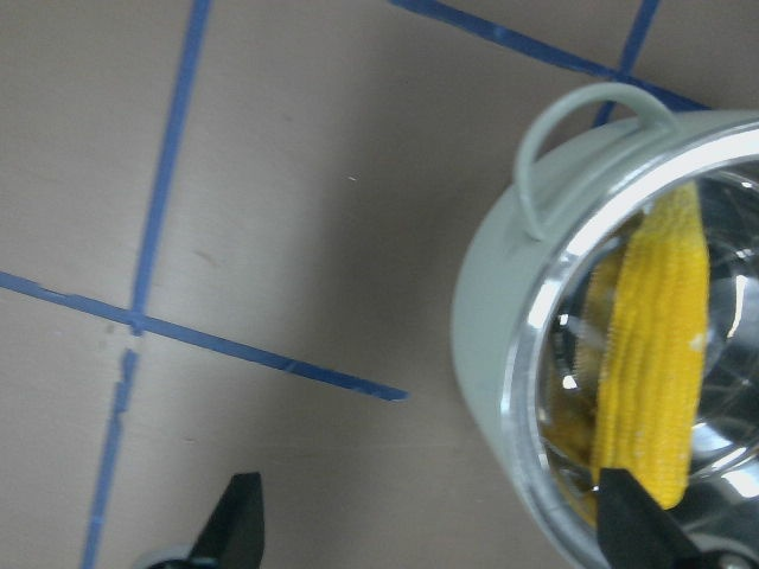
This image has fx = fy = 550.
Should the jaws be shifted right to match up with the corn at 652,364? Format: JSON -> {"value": true}
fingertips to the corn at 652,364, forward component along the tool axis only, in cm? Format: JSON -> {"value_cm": 14.0}
